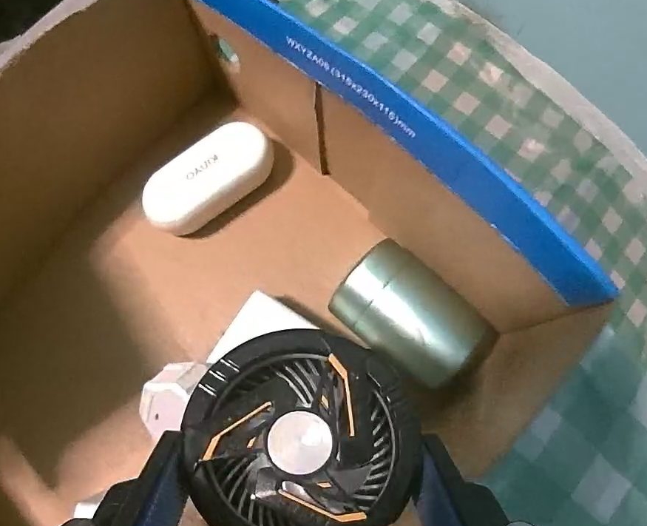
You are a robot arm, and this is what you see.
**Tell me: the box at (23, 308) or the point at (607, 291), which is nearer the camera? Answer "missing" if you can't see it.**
the point at (607, 291)

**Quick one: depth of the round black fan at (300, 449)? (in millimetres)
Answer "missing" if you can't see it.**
around 98 millimetres

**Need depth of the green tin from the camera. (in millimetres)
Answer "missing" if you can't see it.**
around 183 millimetres

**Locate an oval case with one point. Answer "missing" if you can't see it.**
(208, 179)

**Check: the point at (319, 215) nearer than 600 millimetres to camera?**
yes

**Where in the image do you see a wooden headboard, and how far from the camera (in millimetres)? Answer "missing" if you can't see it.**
missing

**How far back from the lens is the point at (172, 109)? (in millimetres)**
around 248 millimetres

